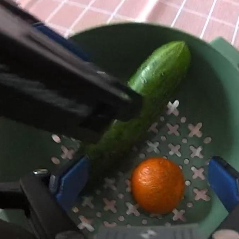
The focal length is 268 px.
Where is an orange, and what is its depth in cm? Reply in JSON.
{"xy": [157, 184], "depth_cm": 18.3}
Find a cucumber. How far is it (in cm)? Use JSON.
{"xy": [152, 85], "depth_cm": 19.7}
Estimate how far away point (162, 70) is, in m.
0.199
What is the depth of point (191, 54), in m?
0.211
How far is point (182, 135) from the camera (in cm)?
23.4
